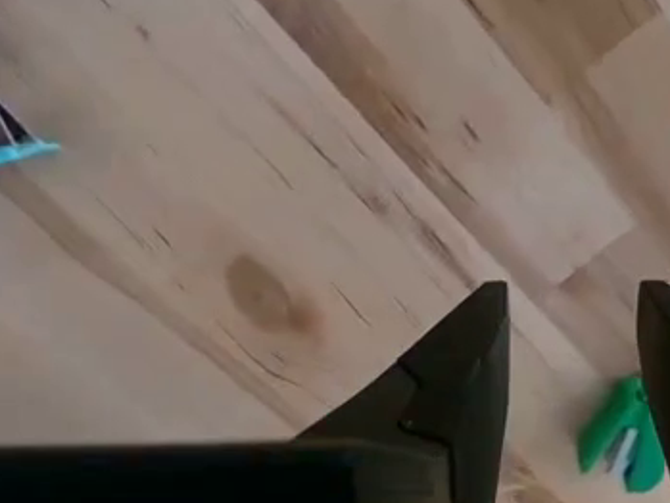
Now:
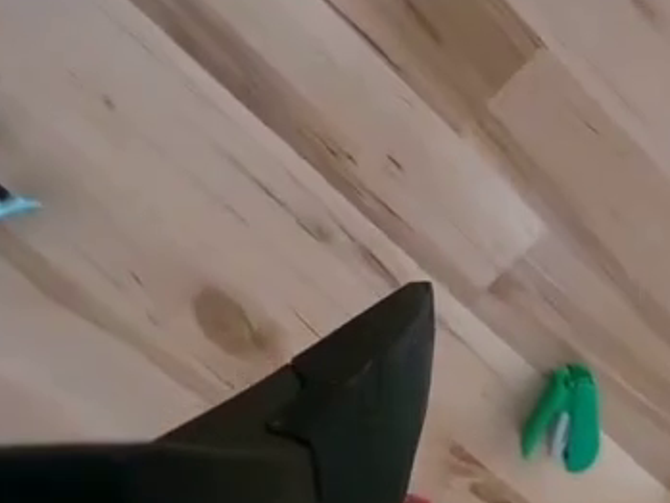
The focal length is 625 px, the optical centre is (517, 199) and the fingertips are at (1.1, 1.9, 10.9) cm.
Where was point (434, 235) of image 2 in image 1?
[506, 217]
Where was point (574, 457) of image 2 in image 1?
[637, 477]
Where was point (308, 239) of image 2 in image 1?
[361, 209]
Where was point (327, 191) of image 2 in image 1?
[388, 156]
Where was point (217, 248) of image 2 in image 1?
[258, 212]
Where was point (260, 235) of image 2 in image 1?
[307, 201]
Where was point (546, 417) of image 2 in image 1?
[612, 431]
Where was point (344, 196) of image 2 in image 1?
[407, 165]
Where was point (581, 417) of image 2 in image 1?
[649, 435]
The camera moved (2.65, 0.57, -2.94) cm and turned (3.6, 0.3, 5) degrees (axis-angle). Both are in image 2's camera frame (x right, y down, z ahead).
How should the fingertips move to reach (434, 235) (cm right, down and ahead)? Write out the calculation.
Same point in image 1: (506, 217)
Lens distortion: small
Corrected for the turn = (506, 217) rotated by (-3.6, -0.3, -5) degrees = (506, 257)
Shift in x = 506 - 434 = 72 px
Pixels from centre = 506 - 517 = -11 px
Depth = (focal length * move right - pixels from centre * move ahead) / shift = (625 * 2.65 - (-11) * (-2.94)) / 72 = (1656.25 - 32.34) / 72 = 1623.91 / 72 = 22.6 cm
Right of the camera = (x - centre x) * depth / focal length = (434 - 517) * 22.6 / 625 = -3.0 cm
Down from the camera = (y - centre y) * depth / focal length = (235 - 199) * 22.6 / 625 = 1.3 cm
Offset = (right, down, depth) - fingertips = (-3.0, 1.3, 22.6) - (1.1, 1.9, 10.9) = (-4.1, -0.6, 11.7) cm
Between the fingers? no
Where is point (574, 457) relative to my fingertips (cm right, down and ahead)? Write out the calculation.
Same point in image 1: (637, 477)
Lens distortion: small
Corrected for the turn = (637, 477) rotated by (-3.6, -0.3, -5) degrees = (663, 513)
Shift in x = 663 - 574 = 89 px
Pixels from centre = 663 - 517 = 146 px
Depth = (focal length * move right - pixels from centre * move ahead) / shift = (625 * 2.65 - 146 * (-2.94)) / 89 = (1656.25 - (-429.24)) / 89 = 2085.49 / 89 = 23.4 cm
Right of the camera = (x - centre x) * depth / focal length = (574 - 517) * 23.4 / 625 = 2.1 cm
Down from the camera = (y - centre y) * depth / focal length = (457 - 199) * 23.4 / 625 = 9.7 cm
Offset = (right, down, depth) - fingertips = (2.1, 9.7, 23.4) - (1.1, 1.9, 10.9) = (1.0, 7.8, 12.5) cm
Between the fingers? no
